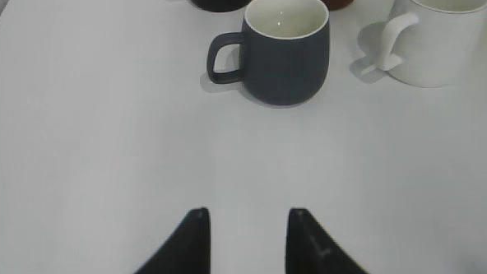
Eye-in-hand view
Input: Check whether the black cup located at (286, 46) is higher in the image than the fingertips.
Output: Yes.
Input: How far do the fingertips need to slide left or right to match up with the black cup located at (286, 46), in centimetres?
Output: It comes to 3.8 centimetres to the right.
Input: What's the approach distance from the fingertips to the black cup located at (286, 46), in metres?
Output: The black cup located at (286, 46) is 0.252 metres ahead.
